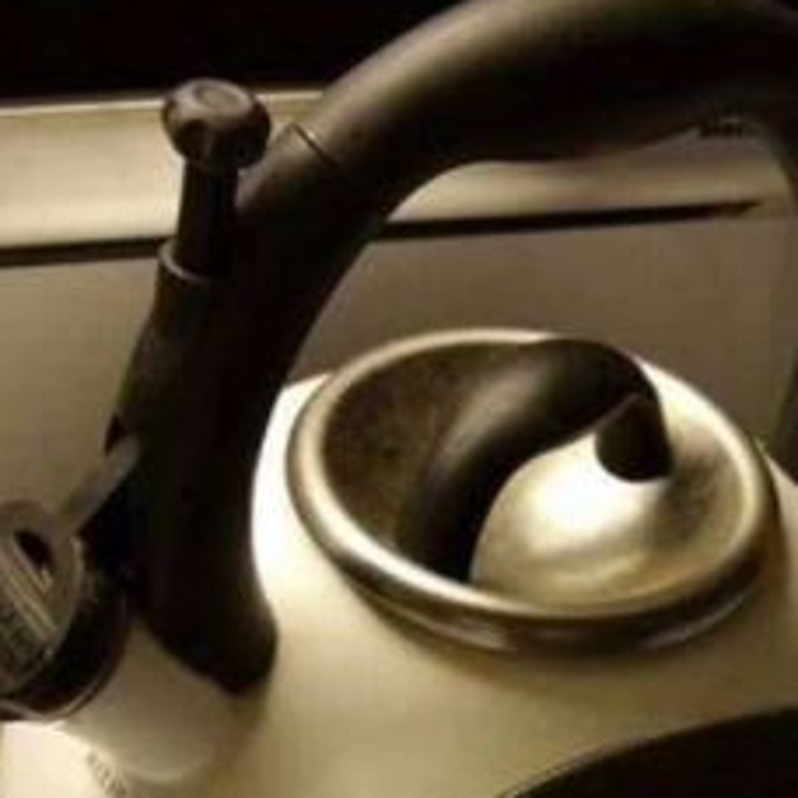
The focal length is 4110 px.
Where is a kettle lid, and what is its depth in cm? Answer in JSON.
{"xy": [533, 491], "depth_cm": 85.8}
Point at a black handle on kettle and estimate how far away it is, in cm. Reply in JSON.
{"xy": [519, 110], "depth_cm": 79.1}
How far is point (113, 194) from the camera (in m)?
0.932
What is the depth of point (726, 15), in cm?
81.5
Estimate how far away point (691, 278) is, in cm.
102.7
